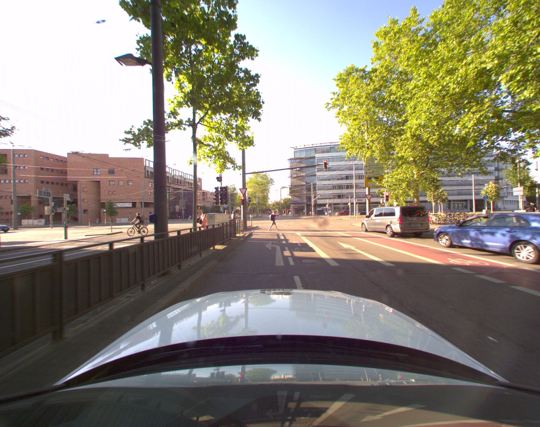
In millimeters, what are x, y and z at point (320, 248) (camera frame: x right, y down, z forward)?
(1967, 1500, 8449)

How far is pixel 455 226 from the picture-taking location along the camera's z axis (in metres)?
8.02

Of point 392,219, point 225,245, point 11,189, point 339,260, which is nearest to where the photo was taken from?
point 339,260

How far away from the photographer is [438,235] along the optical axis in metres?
8.86

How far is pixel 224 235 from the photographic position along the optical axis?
1012cm

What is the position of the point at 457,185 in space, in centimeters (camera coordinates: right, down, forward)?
(6423, -932, 7049)

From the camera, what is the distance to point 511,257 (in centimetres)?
637

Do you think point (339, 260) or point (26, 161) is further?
point (26, 161)

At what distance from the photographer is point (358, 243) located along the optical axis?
9.74 metres

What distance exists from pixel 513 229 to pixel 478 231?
1.04 metres

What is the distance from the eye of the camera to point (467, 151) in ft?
64.7

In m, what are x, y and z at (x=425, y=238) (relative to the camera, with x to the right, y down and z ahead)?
(8.24, 1.41, 11.00)

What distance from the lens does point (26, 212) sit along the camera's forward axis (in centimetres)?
5395

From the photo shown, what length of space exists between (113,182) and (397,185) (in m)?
75.3

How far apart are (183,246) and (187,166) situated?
6.50 meters

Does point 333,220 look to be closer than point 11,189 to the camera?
Yes

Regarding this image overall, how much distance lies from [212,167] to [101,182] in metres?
71.9

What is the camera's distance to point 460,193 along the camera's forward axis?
70419 mm

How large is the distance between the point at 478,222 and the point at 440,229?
139 cm

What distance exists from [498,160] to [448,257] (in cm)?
1738

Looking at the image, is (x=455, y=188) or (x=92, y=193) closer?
(x=92, y=193)

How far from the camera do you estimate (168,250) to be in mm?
4641

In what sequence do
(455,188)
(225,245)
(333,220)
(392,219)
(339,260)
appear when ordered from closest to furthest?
1. (339,260)
2. (225,245)
3. (392,219)
4. (333,220)
5. (455,188)
